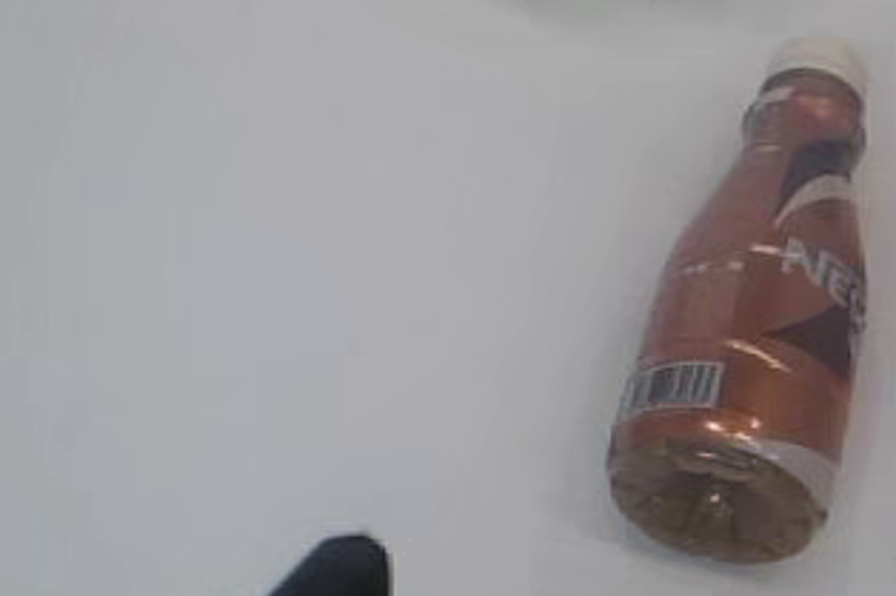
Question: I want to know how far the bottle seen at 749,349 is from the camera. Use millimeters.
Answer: It's 344 mm away.

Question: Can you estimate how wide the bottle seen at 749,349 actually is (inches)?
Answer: 2.1 in wide.

